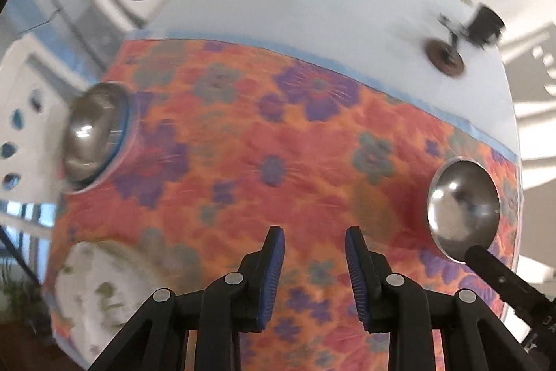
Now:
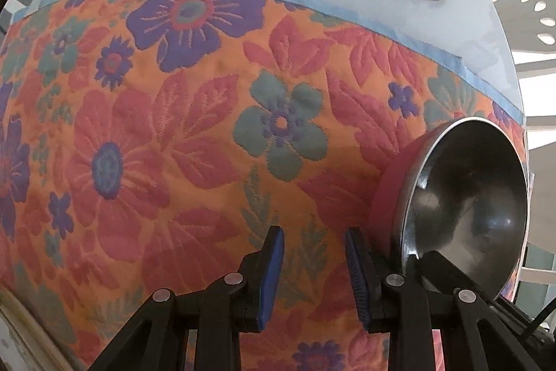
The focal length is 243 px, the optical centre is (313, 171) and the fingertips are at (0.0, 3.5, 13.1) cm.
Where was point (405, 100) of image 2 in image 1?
[433, 149]
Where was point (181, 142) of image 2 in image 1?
[322, 161]
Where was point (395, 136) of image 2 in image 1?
[427, 168]
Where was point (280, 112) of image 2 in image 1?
[373, 152]
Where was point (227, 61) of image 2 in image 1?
[345, 122]
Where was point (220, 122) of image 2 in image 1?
[343, 154]
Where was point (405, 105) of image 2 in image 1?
[433, 152]
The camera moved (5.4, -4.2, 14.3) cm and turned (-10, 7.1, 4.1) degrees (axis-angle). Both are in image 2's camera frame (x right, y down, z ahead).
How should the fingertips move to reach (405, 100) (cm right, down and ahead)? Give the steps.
In image 1: (433, 149)
Lens distortion: too large to triangulate
Depth ≈ 17.1 cm
Right of the camera ≈ 7.1 cm
Down from the camera ≈ -5.5 cm
From the fingertips = (right, down, depth) − fingertips = (7.1, -5.5, 17.1) − (0.0, 3.5, 13.1) = (7.1, -9.0, 4.0) cm
Would the fingertips close on that exact spot? no
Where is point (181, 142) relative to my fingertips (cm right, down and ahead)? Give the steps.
In image 1: (322, 161)
Lens distortion: too large to triangulate
Depth ≈ 13.0 cm
Right of the camera ≈ -7.9 cm
Down from the camera ≈ -1.8 cm
From the fingertips = (right, down, depth) − fingertips = (-7.9, -1.8, 13.0) − (0.0, 3.5, 13.1) = (-7.9, -5.3, -0.1) cm
Would the fingertips close on that exact spot? no
